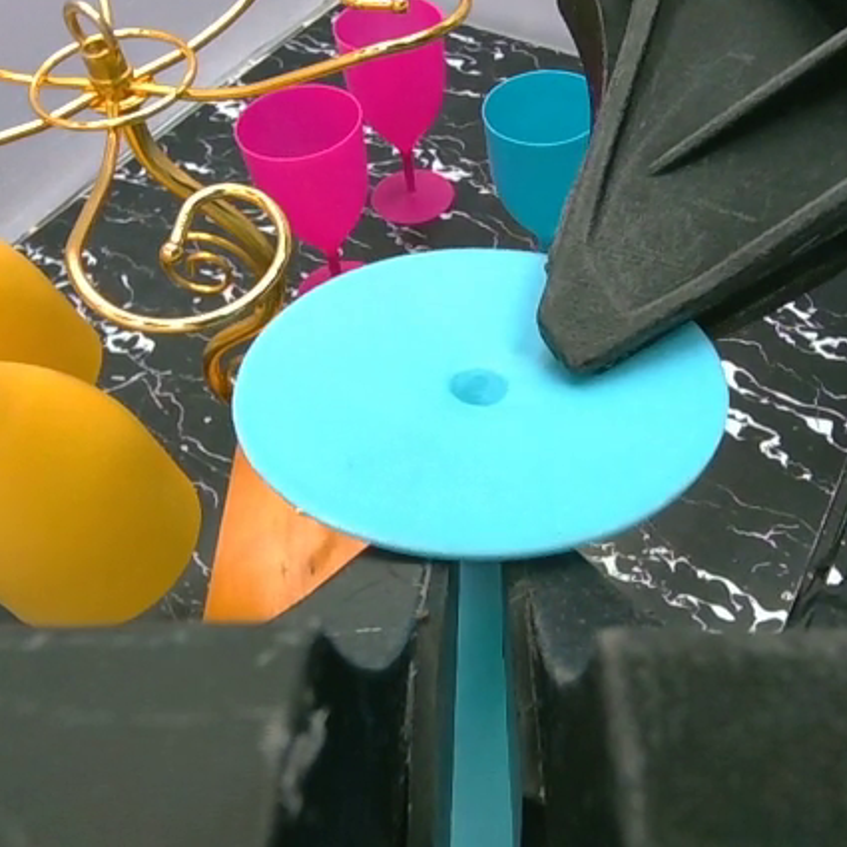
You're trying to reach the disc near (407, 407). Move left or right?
left

